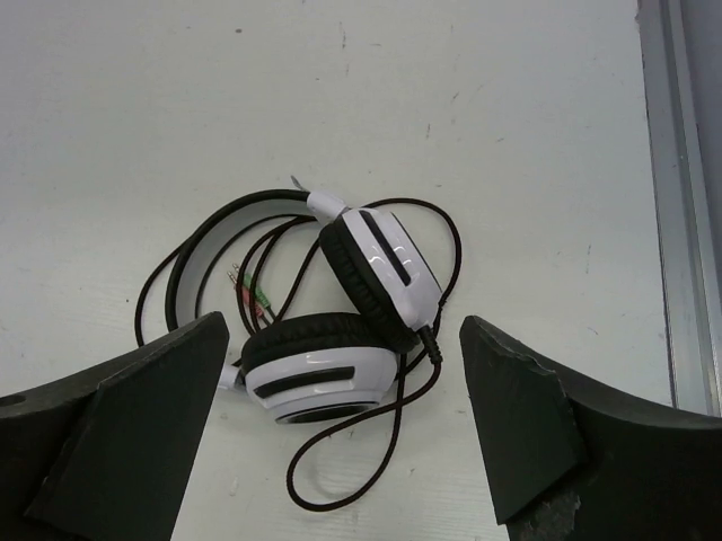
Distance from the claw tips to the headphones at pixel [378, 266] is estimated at 11.8 cm.
